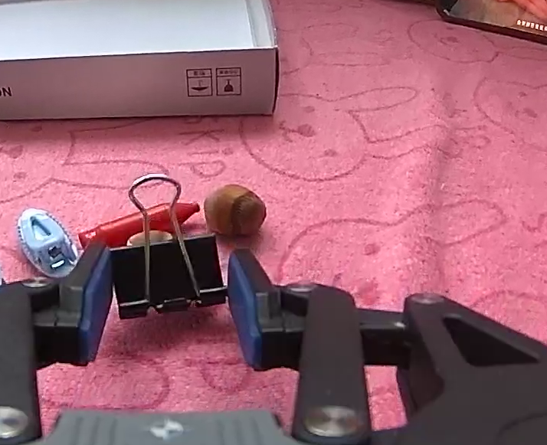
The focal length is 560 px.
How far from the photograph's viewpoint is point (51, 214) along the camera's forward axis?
0.724 feet

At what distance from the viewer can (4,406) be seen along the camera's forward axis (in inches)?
2.38

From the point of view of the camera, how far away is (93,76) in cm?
26.3

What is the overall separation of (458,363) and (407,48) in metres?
0.323

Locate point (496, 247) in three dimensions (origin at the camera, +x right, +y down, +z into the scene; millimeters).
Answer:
(87, 12, 211)

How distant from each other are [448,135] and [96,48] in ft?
0.761

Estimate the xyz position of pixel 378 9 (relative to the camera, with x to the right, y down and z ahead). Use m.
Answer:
(0.087, -0.164, 0.428)

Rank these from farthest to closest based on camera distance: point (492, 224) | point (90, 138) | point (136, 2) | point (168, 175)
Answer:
point (136, 2) > point (90, 138) > point (168, 175) > point (492, 224)

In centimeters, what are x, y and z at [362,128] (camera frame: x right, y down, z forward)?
(4.5, -4.5, 28.0)

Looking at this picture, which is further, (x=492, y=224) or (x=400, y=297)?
(x=492, y=224)

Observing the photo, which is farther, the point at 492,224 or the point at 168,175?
the point at 168,175

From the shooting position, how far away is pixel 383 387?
157 mm

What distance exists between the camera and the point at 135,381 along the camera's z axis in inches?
6.38

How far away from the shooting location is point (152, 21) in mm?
393

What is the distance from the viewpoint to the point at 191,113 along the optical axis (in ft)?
0.923

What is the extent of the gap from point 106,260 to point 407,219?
0.428 ft

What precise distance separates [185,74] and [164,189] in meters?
0.065

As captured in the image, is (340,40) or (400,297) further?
(340,40)

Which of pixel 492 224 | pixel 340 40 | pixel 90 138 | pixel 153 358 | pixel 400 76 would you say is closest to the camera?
pixel 153 358

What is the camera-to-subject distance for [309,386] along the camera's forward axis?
2.84 inches

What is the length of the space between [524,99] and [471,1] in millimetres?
126

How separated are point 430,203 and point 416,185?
0.036 ft

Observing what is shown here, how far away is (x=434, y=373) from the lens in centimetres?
7.5
